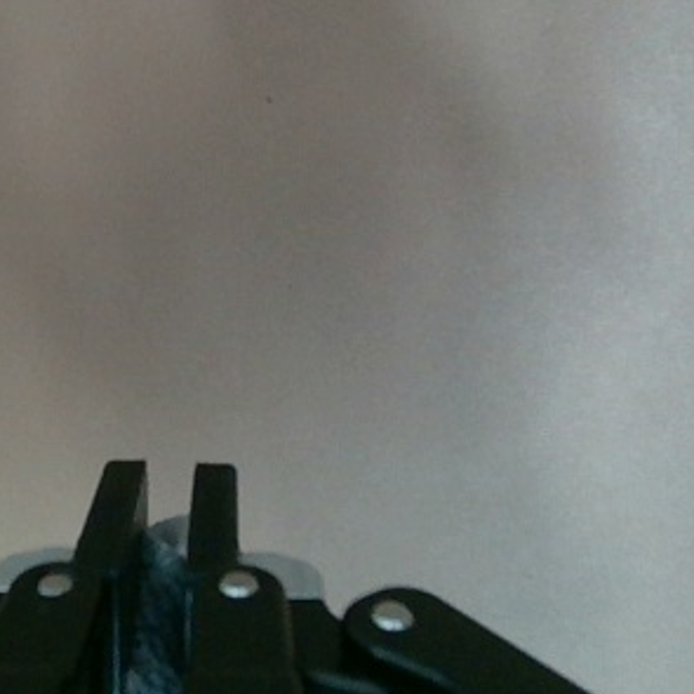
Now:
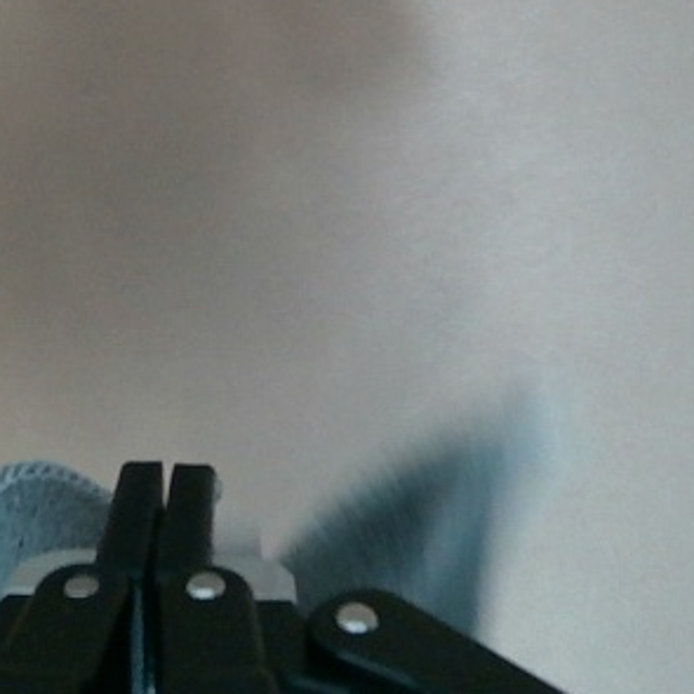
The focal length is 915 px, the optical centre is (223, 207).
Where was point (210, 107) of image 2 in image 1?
[409, 134]
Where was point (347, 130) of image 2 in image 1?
[567, 186]
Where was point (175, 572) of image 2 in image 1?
on the gripper
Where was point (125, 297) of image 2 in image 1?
[263, 338]
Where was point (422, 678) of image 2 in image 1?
on the gripper
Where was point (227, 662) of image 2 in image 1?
on the gripper
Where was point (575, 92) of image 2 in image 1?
out of view
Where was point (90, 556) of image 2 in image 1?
on the gripper
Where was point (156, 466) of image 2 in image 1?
on the gripper
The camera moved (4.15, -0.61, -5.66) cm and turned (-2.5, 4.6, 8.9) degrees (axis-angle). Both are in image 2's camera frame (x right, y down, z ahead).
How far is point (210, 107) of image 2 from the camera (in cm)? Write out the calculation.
In image 1: (409, 134)
Lens distortion: small
Without the rotation = (409, 134) rotated by (2.5, -4.6, -8.9) degrees = (318, 73)
Parallax in x = 318 − 210 = 108 px
Pixels from centre = 318 − 223 = 95 px
Depth = (focal length × move right − pixels from centre × move ahead) / parallax = (915 × 4.15 − 95 × (-5.66)) / 108 = (3797.25 − (-537.7)) / 108 = 4334.95 / 108 = 40.1 cm
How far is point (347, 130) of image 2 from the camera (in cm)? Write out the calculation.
In image 1: (567, 186)
Lens distortion: small
Without the rotation = (567, 186) rotated by (2.5, -4.6, -8.9) degrees = (476, 101)
Parallax in x = 476 − 347 = 129 px
Pixels from centre = 476 − 223 = 253 px
Depth = (focal length × move right − pixels from centre × move ahead) / parallax = (915 × 4.15 − 253 × (-5.66)) / 129 = (3797.25 − (-1431.98)) / 129 = 5229.23 / 129 = 40.5 cm
